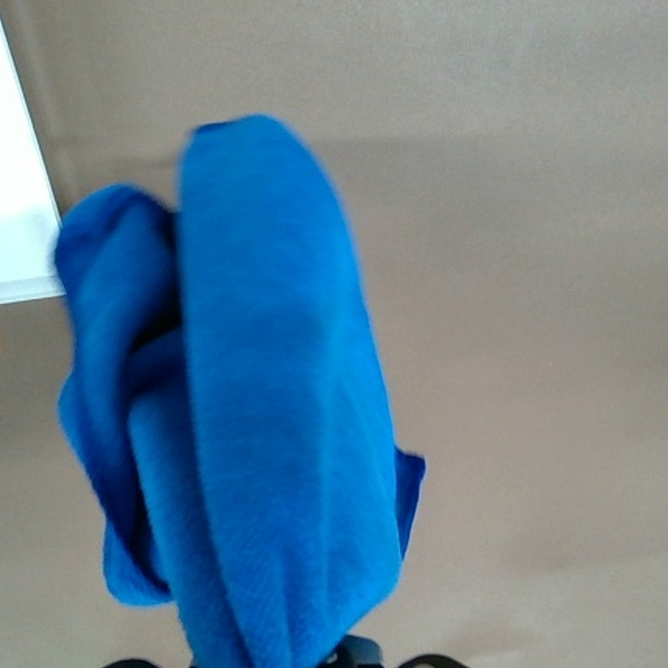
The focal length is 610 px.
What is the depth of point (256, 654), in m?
0.10
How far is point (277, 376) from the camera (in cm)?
12.5
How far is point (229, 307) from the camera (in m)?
0.13
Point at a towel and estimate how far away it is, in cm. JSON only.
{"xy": [226, 413], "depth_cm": 11.9}
